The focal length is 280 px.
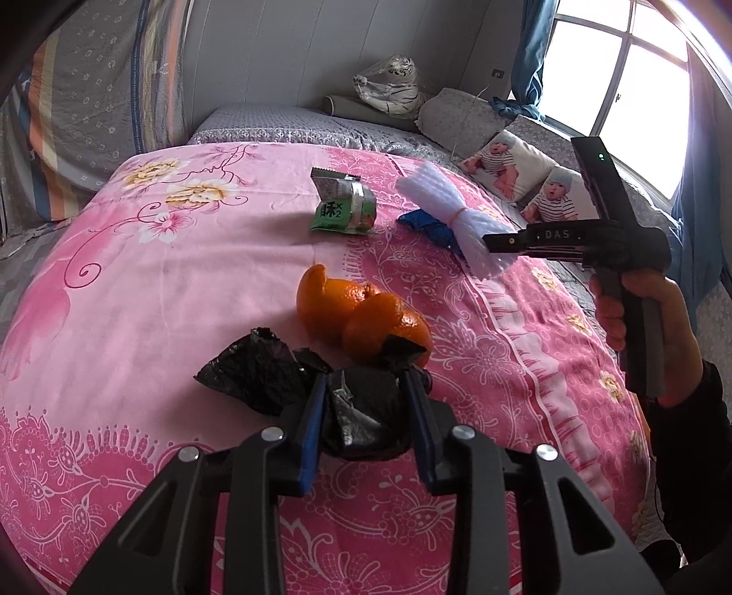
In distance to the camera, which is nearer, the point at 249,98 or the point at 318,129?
the point at 318,129

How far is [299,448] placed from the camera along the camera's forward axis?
0.07 meters

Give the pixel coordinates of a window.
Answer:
[640,82]

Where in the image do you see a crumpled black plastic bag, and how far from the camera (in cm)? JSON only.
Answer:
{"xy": [361, 412], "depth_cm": 10.9}

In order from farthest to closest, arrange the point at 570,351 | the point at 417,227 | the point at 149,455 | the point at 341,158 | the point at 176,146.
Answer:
the point at 176,146
the point at 341,158
the point at 417,227
the point at 570,351
the point at 149,455

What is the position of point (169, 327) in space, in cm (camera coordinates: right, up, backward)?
(-13.9, -1.1, -16.3)

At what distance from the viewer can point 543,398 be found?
197mm

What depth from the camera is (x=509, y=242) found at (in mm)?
230

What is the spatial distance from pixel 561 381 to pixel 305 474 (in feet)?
0.81

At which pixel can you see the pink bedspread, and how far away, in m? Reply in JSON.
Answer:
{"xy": [183, 293], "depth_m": 0.186}

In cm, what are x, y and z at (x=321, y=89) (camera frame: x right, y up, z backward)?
(-34.1, 167.0, -161.8)

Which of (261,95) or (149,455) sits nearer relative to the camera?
(149,455)

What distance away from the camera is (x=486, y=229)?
0.25 m

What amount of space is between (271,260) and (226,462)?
19.4 centimetres

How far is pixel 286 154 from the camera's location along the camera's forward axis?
0.41m

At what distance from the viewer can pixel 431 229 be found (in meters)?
0.32

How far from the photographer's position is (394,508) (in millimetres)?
124

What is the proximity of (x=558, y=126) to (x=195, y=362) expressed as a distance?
2243 millimetres

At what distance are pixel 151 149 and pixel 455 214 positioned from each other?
5.811ft

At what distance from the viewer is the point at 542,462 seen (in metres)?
0.06
